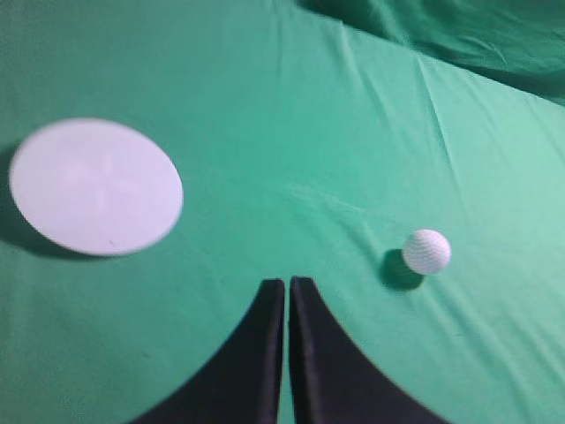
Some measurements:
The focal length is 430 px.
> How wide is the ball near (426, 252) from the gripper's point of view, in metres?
Approximately 0.04m.
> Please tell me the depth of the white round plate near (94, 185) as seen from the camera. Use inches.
Approximately 13in.
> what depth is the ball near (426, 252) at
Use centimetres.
Approximately 37cm.
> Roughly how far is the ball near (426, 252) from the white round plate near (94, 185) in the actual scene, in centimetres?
Approximately 27cm.
